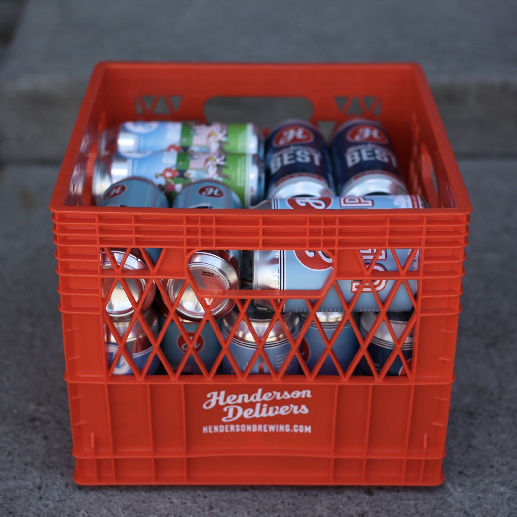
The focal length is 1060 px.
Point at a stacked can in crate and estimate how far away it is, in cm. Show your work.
Pixel: (182, 156)
Opposite edges: (100, 153), (261, 161)
Apparent span = √((261 − 100)² + (161 − 153)²) = 161 px
Physical span ≈ 15.8 cm
Distance from the camera = focal length × physical span / apparent span = 1060 × 15.8 / 161 = 104.0 cm
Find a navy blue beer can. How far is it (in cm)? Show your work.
Pixel: (364, 160)
Opposite edges: (343, 123), (384, 193)
Apparent span = √((384 − 343)² + (193 − 123)²) = 81 px
Physical span ≈ 7.9 cm
Distance from the camera = focal length × physical span / apparent span = 1060 × 7.9 / 81 = 103.4 cm
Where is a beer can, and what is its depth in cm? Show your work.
Pixel: (182, 172)
Opposite edges: (95, 167), (264, 174)
Apparent span = √((264 − 95)² + (174 − 167)²) = 169 px
Physical span ≈ 16.3 cm
Distance from the camera = focal length × physical span / apparent span = 1060 × 16.3 / 169 = 102.2 cm
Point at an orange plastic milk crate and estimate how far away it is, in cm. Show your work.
Pixel: (273, 400)
Opposite edges: (217, 481), (317, 66)
Apparent span = √((317 − 217)² + (481 − 66)²) = 427 px
Physical span ≈ 37.6 cm
Distance from the camera = focal length × physical span / apparent span = 1060 × 37.6 / 427 = 93.3 cm
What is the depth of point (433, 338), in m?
0.896
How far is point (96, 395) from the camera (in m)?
0.919
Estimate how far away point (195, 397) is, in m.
0.928
